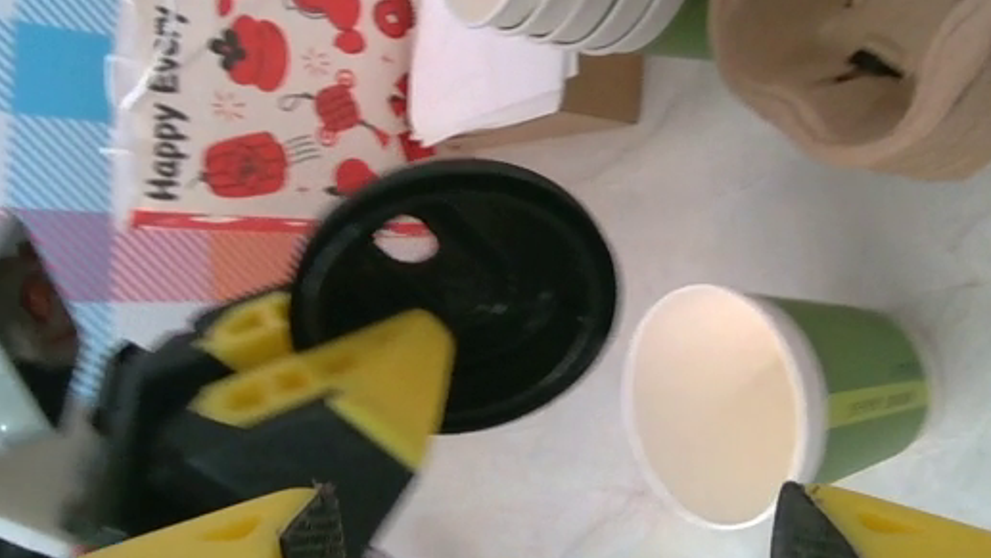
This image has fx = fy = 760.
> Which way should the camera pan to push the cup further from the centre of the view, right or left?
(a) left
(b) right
a
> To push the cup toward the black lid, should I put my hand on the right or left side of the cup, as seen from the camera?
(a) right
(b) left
a
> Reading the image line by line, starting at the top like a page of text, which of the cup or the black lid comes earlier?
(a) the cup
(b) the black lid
b
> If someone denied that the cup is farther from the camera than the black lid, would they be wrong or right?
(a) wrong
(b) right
a
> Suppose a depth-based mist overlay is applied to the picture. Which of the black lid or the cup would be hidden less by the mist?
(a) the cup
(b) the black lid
b
